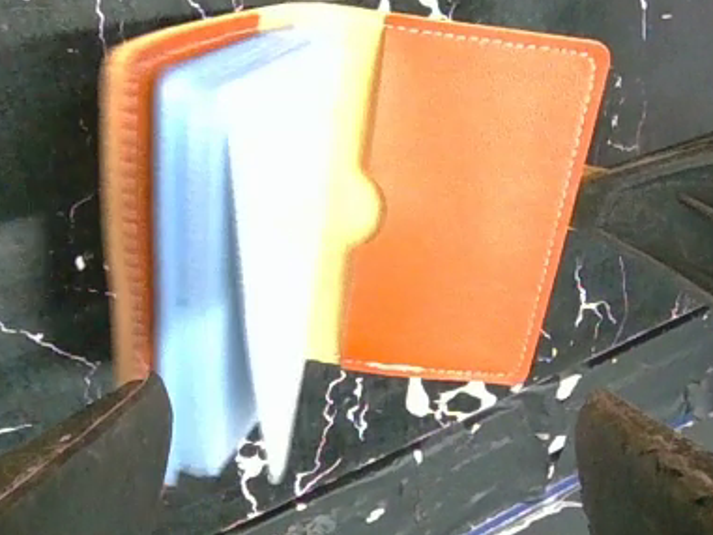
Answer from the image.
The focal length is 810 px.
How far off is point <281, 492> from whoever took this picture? 10.9 inches
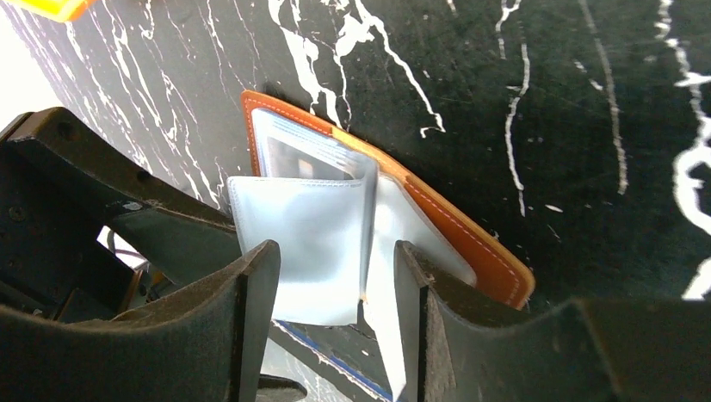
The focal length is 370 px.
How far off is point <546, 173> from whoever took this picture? 4.4 inches
